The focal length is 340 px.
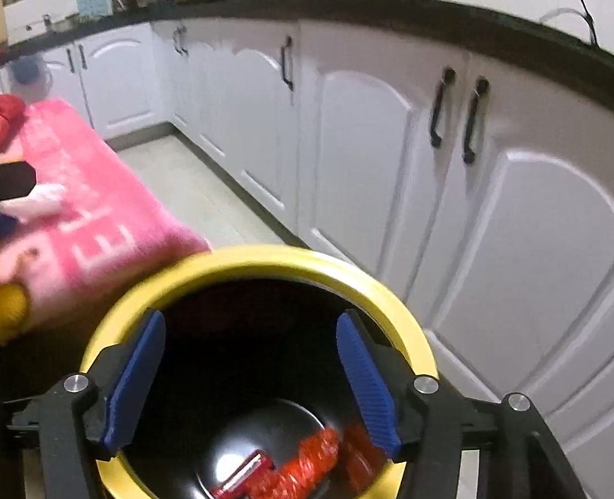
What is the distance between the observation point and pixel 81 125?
1.578ft

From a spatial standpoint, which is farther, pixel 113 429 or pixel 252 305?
pixel 252 305

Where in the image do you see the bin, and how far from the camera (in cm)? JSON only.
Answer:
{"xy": [253, 255], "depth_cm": 32.6}

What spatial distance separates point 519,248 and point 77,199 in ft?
1.874

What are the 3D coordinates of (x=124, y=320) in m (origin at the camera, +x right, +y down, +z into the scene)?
(-0.151, 0.063, 0.254)

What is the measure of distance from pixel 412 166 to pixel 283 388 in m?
0.403

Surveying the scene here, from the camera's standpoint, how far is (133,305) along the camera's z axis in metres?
0.267

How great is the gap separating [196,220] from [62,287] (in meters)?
0.999

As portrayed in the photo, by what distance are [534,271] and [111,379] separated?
51.6 cm

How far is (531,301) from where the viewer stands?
17.08 inches

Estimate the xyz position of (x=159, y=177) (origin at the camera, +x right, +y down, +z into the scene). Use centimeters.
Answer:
(-65.6, -32.3, 140.9)

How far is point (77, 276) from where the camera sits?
23.4 cm

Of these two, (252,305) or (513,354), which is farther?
(513,354)

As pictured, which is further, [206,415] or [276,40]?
[276,40]

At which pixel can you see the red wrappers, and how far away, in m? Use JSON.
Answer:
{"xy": [298, 473], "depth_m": 0.356}

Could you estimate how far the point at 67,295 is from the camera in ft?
0.753

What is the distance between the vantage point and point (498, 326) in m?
0.503

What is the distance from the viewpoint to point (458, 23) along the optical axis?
343mm

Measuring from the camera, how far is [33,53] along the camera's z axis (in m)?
1.005
